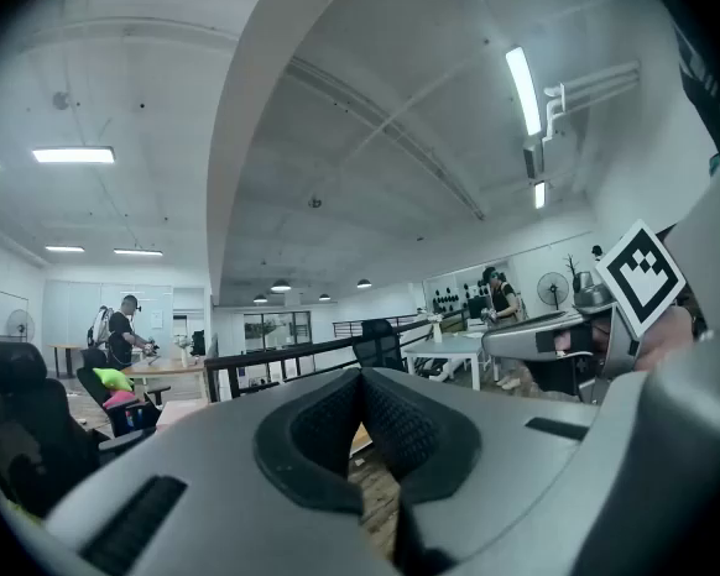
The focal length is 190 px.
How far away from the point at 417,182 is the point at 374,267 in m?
3.719

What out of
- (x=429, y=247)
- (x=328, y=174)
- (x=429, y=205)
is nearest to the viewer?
(x=328, y=174)

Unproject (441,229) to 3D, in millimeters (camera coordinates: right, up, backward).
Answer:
(2611, 1870, -5569)

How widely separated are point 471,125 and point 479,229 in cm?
366.8

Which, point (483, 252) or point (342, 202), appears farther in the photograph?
point (483, 252)

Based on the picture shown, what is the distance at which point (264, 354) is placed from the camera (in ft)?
3.992

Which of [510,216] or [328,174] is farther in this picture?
[510,216]

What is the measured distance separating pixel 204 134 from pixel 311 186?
6.296ft

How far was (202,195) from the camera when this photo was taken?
2608mm

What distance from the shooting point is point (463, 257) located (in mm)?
5341

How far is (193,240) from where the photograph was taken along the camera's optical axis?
3.787 metres

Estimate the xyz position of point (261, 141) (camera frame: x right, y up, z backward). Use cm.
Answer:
(-134.1, 199.8, -194.3)

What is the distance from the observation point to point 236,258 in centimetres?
525.3

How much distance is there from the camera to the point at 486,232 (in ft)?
15.639

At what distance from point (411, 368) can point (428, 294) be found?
4673mm

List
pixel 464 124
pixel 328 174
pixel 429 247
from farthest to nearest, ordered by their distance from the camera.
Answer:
1. pixel 429 247
2. pixel 328 174
3. pixel 464 124

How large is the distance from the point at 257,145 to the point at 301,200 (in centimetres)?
148.9

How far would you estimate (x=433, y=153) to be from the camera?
7.679 ft

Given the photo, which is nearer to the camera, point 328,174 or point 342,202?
point 328,174

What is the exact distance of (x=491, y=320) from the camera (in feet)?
6.674

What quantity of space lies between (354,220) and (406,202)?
135.3 centimetres

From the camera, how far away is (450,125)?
6.266 ft

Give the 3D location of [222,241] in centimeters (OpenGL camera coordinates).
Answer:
(-159.4, 52.4, -181.9)
